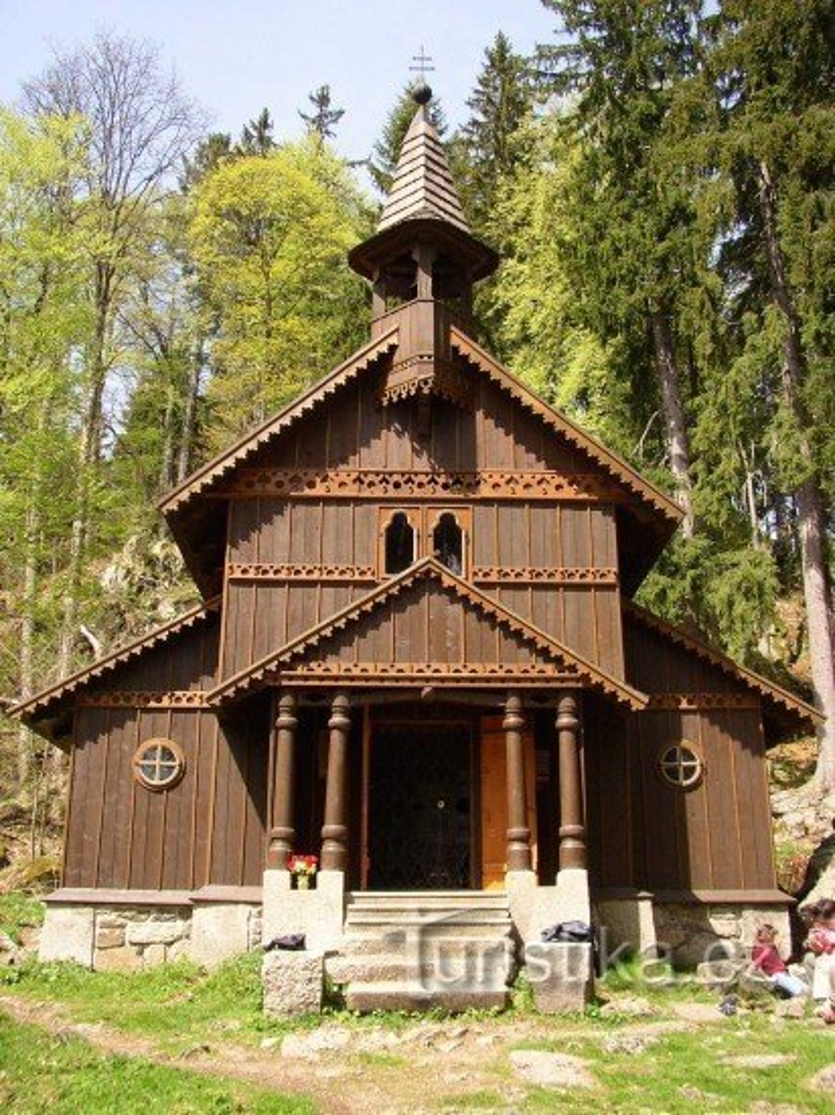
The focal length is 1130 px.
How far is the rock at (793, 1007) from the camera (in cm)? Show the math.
Edges: (775, 1007), (808, 1007)
Physical span ~ 35.6 cm
Apparent span = 808 - 775 = 33 px
Distance = focal length * physical span / apparent span = 1130 * 35.6 / 33 = 1219.0 cm
